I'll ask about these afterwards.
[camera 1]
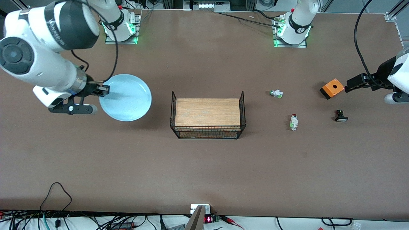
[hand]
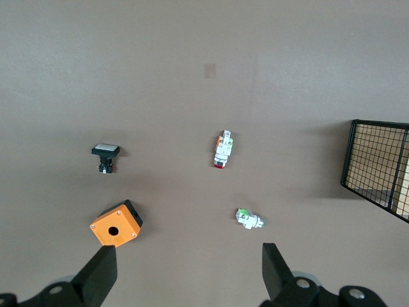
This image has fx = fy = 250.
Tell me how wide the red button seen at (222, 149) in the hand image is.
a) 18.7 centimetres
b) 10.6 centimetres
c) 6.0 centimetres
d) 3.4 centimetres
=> d)
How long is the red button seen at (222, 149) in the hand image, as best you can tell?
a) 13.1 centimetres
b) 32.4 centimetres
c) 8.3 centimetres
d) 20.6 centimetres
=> c)
